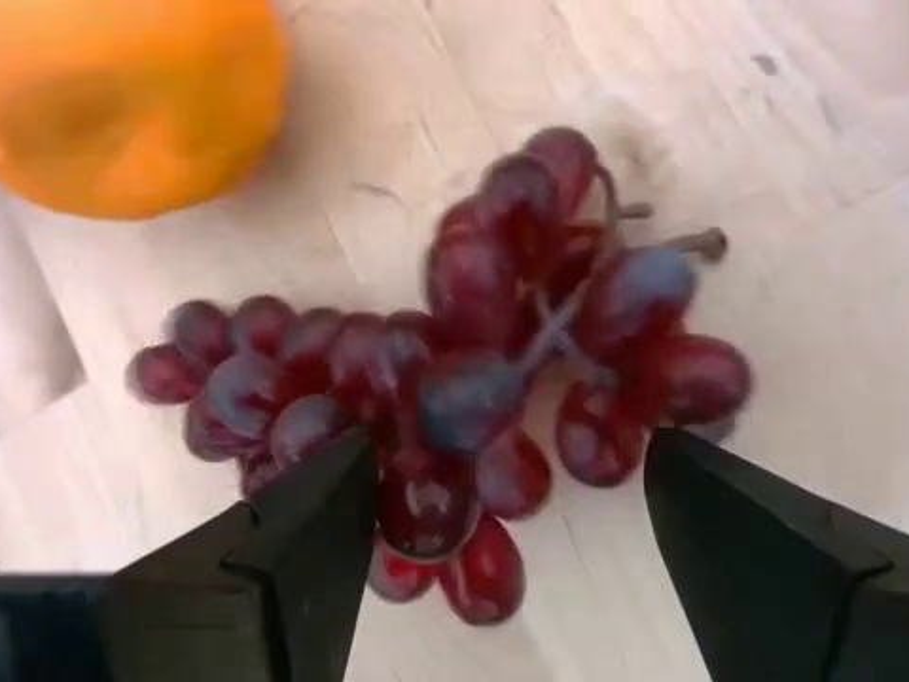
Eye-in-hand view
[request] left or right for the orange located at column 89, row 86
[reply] left
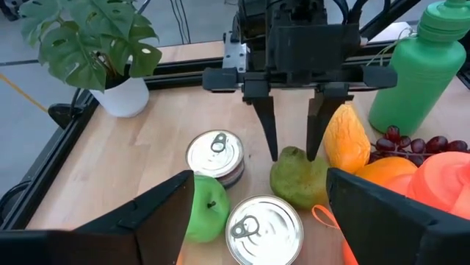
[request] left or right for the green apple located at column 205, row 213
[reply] left
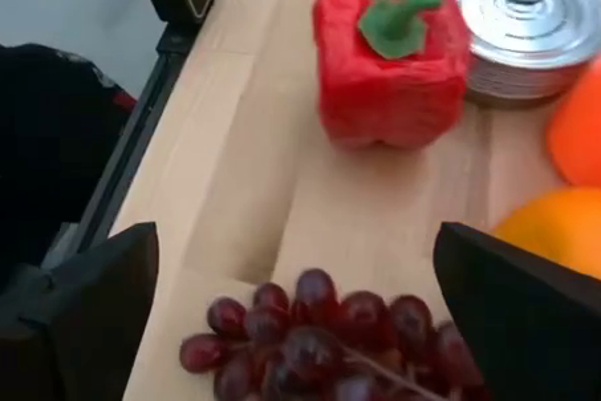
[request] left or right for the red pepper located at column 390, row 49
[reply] right
